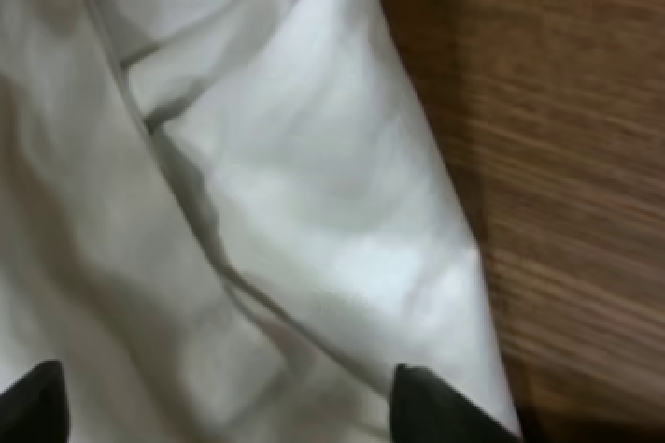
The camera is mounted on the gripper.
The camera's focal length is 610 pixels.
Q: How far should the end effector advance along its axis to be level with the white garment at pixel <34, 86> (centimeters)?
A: Around 5.9 cm.
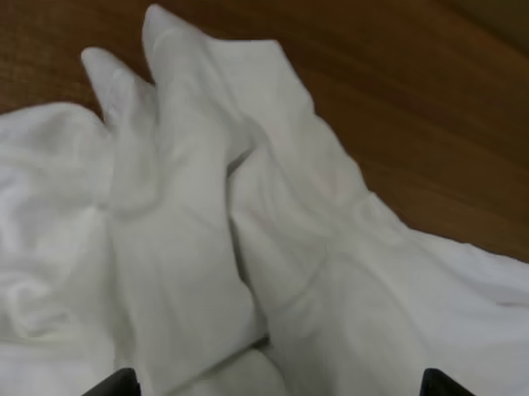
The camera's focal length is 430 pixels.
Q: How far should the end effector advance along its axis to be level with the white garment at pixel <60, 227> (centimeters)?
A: Around 6.3 cm.
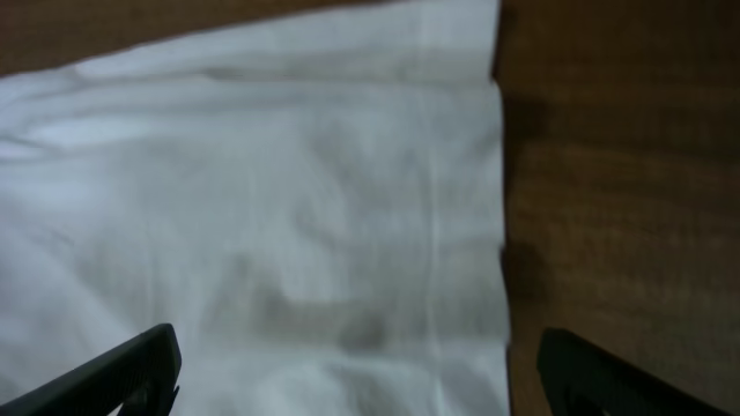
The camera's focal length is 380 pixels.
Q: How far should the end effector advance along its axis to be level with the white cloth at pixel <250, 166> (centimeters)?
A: Around 8.4 cm.
